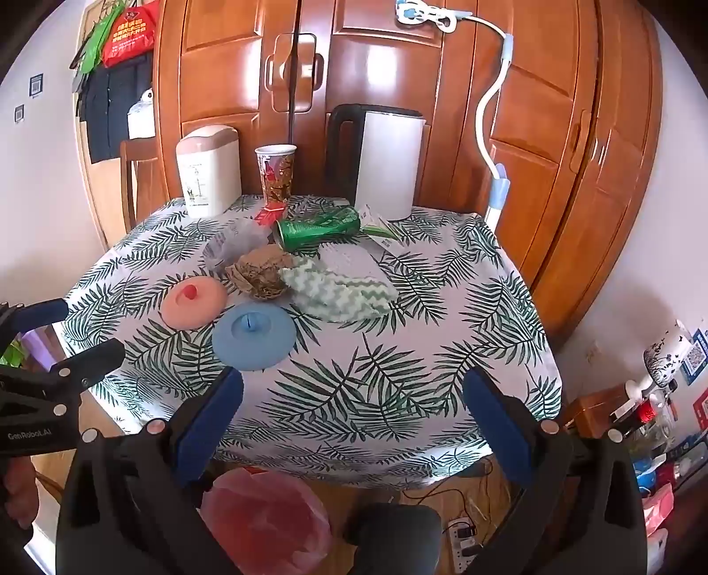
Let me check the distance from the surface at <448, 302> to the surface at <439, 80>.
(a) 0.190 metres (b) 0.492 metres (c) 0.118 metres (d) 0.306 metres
(b)
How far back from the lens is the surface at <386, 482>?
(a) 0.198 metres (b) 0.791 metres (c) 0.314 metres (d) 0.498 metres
(d)
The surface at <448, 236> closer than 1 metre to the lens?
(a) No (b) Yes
(b)
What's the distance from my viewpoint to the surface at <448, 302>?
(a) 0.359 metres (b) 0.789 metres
(a)
